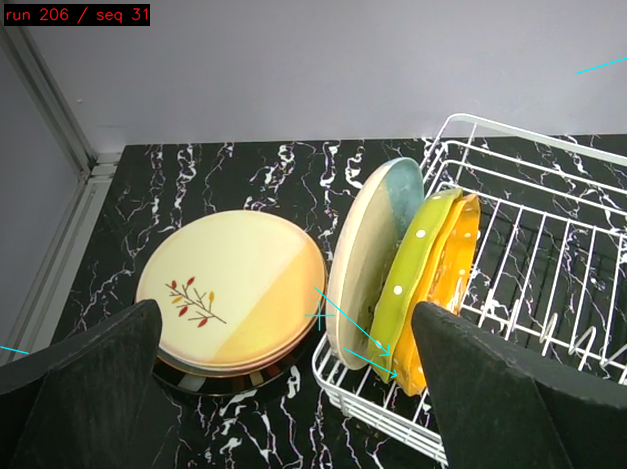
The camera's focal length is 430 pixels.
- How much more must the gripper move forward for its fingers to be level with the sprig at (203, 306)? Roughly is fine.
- 7 inches
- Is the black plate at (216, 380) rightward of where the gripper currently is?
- No
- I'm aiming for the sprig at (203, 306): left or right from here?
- Left
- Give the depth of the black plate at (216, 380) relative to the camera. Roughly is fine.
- 17 inches
